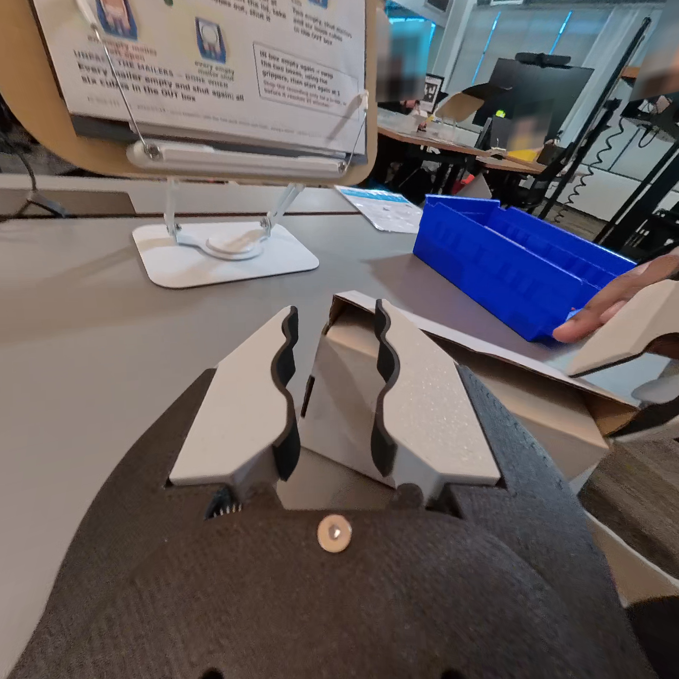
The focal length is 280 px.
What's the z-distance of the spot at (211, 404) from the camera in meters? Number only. 0.081
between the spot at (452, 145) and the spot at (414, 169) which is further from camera spot at (414, 169)
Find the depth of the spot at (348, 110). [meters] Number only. 0.325
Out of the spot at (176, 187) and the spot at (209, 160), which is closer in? spot at (209, 160)
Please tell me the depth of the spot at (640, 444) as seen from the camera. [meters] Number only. 1.316
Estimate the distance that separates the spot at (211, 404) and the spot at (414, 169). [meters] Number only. 3.650
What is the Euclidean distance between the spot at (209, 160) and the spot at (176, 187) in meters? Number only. 0.073
